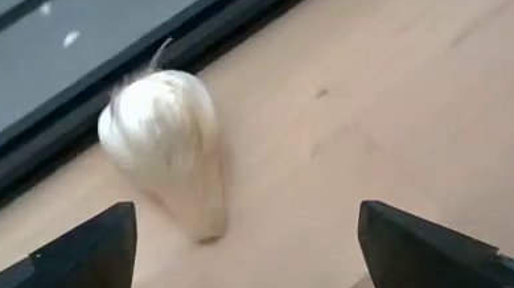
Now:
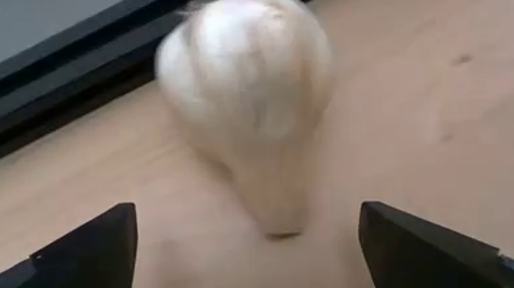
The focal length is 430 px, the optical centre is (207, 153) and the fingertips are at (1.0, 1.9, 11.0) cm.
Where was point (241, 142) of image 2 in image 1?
[162, 179]
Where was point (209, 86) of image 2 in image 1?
[133, 144]
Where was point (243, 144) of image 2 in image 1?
[164, 180]
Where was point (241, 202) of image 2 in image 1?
[173, 220]
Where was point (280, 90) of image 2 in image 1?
[180, 140]
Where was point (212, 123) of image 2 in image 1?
[140, 168]
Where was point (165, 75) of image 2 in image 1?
[104, 140]
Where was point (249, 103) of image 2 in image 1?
[160, 152]
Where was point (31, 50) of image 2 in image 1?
out of view
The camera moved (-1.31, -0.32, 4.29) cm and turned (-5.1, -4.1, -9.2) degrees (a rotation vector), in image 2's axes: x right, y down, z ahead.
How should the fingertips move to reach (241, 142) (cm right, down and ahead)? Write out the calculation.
In image 1: (162, 179)
Lens distortion: small
Corrected for the turn = (162, 179) rotated by (5.1, 4.1, 9.2) degrees = (192, 136)
Parallax in x = 192 − 241 = -49 px
Pixels from centre = 192 − 207 = -15 px
Depth = (focal length × move right − pixels from centre × move ahead) / parallax = (430 × (-1.31) − (-15) × 4.29) / (-49) = (-563.3 − (-64.35)) / (-49) = -498.95 / (-49) = 10.2 cm
Right of the camera = (x − centre x) × depth / focal length = (241 − 207) × 10.2 / 430 = 0.8 cm
Down from the camera = (y − centre y) × depth / focal length = (142 − 153) × 10.2 / 430 = -0.3 cm
Offset = (right, down, depth) − fingertips = (0.8, -0.3, 10.2) − (1.0, 1.9, 11.0) = (-0.2, -2.2, -0.8) cm
Would the fingertips close on that exact spot? no
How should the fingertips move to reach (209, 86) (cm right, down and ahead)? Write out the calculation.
In image 1: (133, 144)
Lens distortion: small
Corrected for the turn = (133, 144) rotated by (5.1, 4.1, 9.2) degrees = (169, 97)
Parallax in x = 169 − 209 = -40 px
Pixels from centre = 169 − 207 = -38 px
Depth = (focal length × move right − pixels from centre × move ahead) / parallax = (430 × (-1.31) − (-38) × 4.29) / (-40) = (-563.3 − (-163.02)) / (-40) = -400.28 / (-40) = 10.0 cm
Right of the camera = (x − centre x) × depth / focal length = (209 − 207) × 10.0 / 430 = 0.0 cm
Down from the camera = (y − centre y) × depth / focal length = (86 − 153) × 10.0 / 430 = -1.6 cm
Offset = (right, down, depth) − fingertips = (0.0, -1.6, 10.0) − (1.0, 1.9, 11.0) = (-1.0, -3.5, -1.0) cm
Would the fingertips close on that exact spot? no
